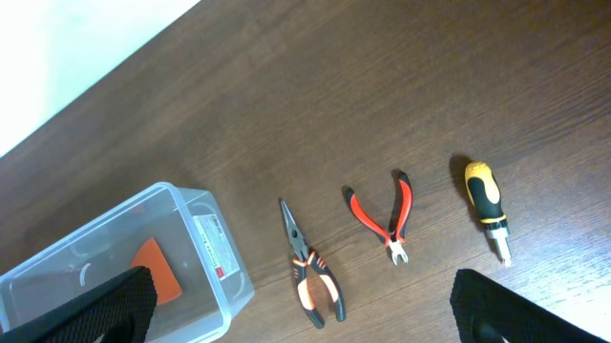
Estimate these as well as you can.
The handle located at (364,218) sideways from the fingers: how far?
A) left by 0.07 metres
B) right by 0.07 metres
B) right by 0.07 metres
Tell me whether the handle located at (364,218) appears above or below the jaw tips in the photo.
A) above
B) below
A) above
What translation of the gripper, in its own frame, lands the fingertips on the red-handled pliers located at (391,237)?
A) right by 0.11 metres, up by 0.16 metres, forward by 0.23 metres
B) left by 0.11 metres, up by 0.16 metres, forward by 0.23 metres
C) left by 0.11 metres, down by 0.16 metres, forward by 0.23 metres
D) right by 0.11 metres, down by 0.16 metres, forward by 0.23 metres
D) right by 0.11 metres, down by 0.16 metres, forward by 0.23 metres
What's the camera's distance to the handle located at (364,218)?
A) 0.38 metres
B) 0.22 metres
A) 0.38 metres
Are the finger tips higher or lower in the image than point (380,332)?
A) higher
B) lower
A) higher
